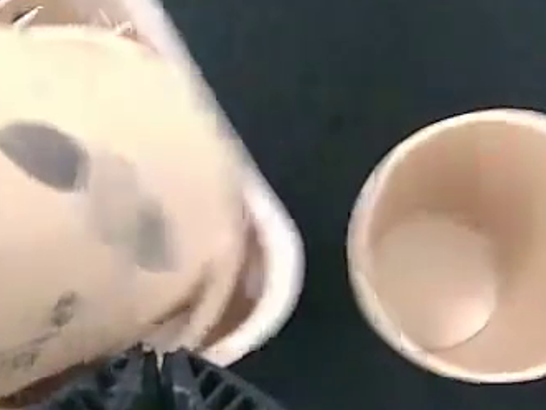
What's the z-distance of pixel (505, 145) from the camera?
23.9 centimetres
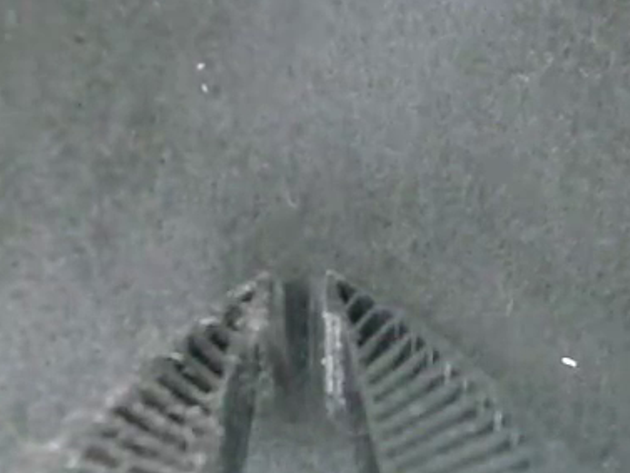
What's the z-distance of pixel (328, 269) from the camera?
12.5 centimetres
